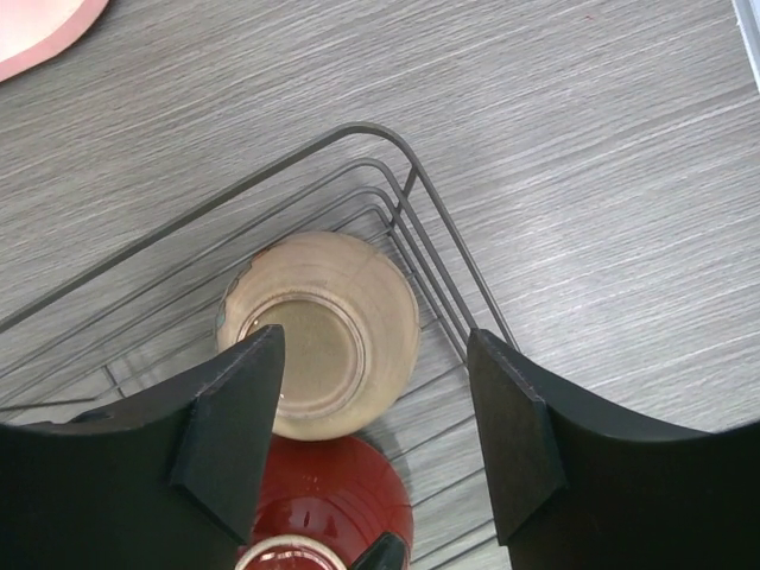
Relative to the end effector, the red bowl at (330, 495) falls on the left.
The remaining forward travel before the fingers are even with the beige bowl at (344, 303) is 0.04 m.
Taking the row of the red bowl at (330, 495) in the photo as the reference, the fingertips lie above it.
